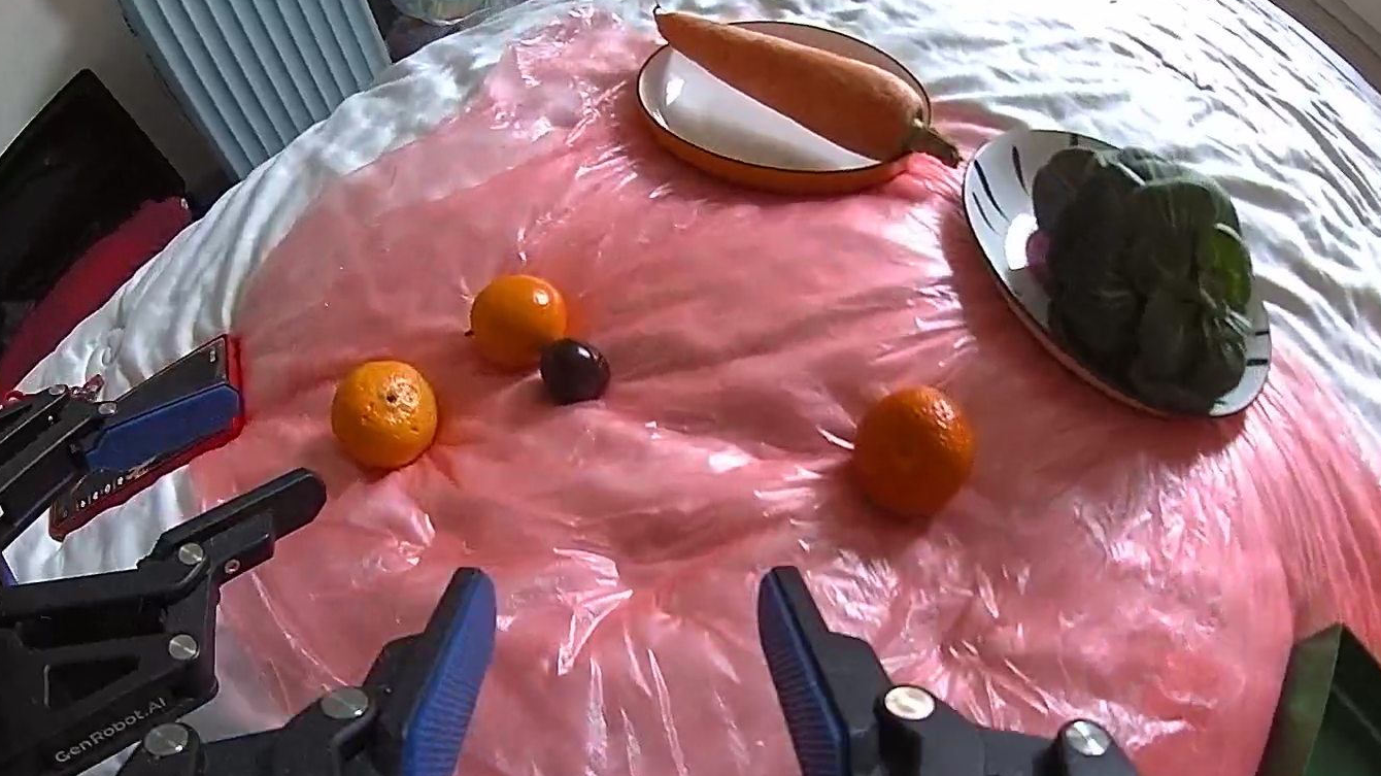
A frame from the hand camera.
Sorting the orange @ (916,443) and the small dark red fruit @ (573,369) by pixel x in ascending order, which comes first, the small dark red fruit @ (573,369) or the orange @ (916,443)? The small dark red fruit
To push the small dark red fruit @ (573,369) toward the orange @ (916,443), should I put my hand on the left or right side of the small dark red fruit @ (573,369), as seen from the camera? Left
